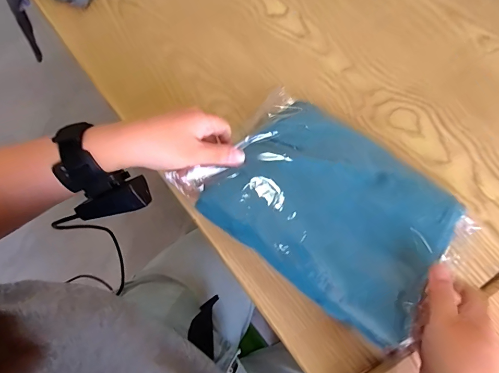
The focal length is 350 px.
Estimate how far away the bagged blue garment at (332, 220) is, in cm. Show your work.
Edge pixels: (165, 174), (412, 343)
Physical span ≈ 30.6 cm
Span in pixels = √((412 − 165)² + (343 − 174)²) = 299 px
Depth = focal length × physical span ÷ span in pixels = 350 × 30.6 ÷ 299 = 35.8 cm
